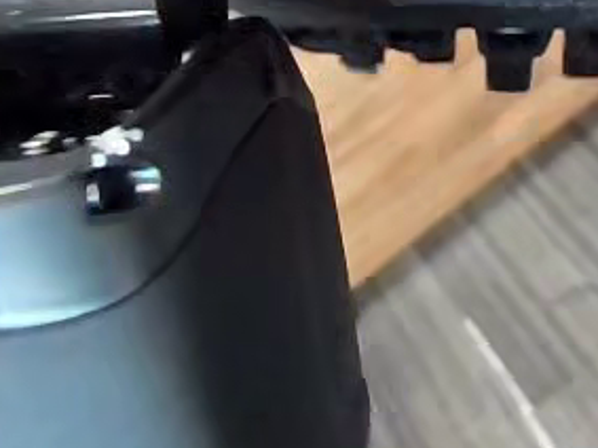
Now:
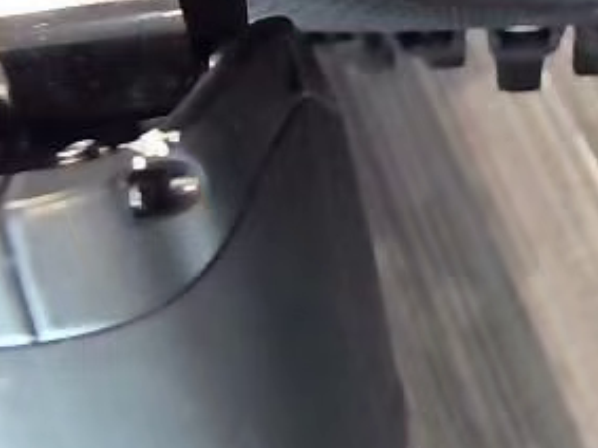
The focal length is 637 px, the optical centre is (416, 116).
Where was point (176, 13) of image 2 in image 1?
moved
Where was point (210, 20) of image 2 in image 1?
on the gripper
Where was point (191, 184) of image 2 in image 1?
moved
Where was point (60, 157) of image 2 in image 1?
moved
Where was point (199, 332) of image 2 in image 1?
moved
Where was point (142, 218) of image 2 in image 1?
moved
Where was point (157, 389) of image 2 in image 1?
moved
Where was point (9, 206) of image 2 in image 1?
moved
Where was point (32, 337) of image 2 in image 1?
moved
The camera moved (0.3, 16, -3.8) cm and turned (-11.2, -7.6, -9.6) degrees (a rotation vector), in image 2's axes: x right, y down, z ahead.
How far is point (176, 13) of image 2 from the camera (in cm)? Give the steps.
In image 1: it moved, so can't triangulate
Depth: about 5.9 cm
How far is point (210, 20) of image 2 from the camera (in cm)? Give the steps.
In image 1: it moves with the camera, so can't triangulate
Depth: about 6.3 cm
